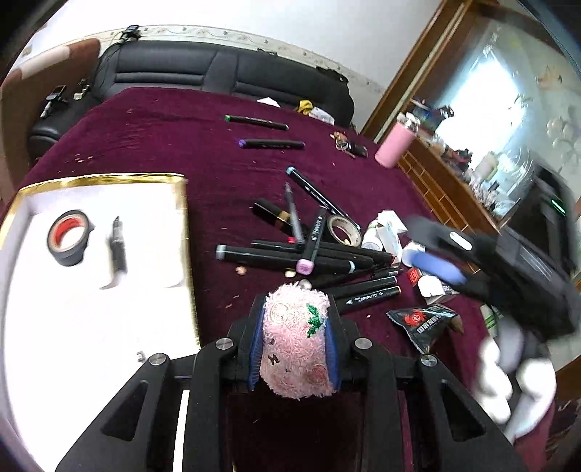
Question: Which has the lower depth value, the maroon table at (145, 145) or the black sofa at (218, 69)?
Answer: maroon table

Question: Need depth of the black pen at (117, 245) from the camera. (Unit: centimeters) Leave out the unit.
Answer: 16.6

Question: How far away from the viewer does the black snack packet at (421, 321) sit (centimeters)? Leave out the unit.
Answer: 22.6

